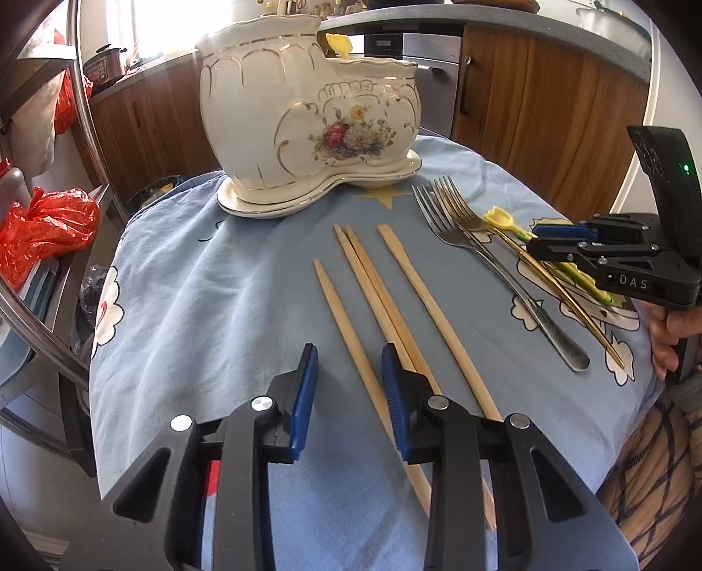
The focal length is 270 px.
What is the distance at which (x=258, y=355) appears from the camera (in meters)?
0.126

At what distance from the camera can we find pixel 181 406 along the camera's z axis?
0.102 metres

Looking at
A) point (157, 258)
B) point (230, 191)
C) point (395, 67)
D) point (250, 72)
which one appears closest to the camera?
point (250, 72)

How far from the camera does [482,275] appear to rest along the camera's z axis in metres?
0.165

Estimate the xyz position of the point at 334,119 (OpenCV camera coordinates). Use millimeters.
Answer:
(-9, -114, 158)

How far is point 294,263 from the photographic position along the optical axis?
169mm

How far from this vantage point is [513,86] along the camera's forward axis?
1.168 ft

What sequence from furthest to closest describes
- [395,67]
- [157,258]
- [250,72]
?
[157,258] → [395,67] → [250,72]

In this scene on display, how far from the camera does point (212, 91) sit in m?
0.117

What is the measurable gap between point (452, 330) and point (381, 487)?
8.6 cm

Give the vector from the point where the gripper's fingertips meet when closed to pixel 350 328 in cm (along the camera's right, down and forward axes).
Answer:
(0.2, -1.4, 0.7)

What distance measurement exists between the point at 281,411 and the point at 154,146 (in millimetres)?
1526

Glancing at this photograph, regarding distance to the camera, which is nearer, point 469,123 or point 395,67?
point 395,67

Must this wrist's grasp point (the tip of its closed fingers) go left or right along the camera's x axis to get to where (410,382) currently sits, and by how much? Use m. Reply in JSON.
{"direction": "right", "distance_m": 0.022}

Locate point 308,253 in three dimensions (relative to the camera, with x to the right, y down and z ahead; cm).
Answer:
(-2.6, -2.3, 17.5)

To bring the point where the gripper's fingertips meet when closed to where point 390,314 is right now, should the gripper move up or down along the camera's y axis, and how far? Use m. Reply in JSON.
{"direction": "up", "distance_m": 0.021}

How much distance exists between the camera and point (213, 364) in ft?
0.398

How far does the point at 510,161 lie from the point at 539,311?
497 mm

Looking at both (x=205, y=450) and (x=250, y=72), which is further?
(x=250, y=72)

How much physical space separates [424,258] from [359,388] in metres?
0.098

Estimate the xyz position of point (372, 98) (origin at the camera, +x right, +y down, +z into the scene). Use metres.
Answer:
(0.018, -0.133, 0.156)

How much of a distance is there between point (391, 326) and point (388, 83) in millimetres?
166

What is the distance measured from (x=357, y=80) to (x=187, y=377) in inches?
8.34

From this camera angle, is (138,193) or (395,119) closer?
(395,119)

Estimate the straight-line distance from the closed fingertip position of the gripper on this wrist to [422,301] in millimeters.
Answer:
55

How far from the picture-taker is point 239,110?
0.125 meters

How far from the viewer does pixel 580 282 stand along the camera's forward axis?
15.6cm
